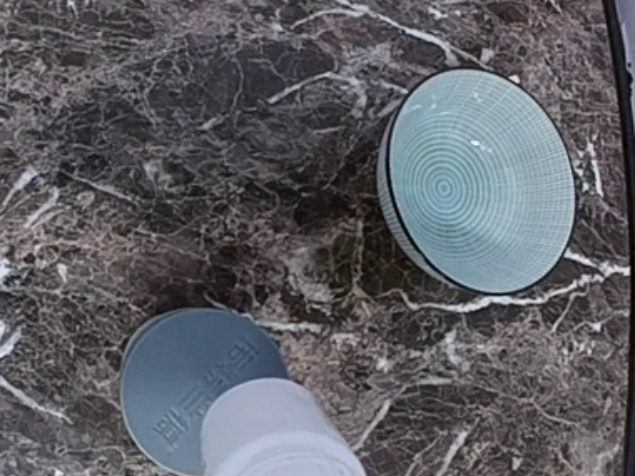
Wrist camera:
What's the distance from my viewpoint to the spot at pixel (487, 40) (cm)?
35.1 cm.
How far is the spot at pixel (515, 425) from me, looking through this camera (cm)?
31.7 cm.
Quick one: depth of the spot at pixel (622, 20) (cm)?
46.8 cm.
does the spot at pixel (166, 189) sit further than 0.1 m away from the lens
Yes.
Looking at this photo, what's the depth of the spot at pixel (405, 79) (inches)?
12.8 in.
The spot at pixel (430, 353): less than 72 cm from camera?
Yes.
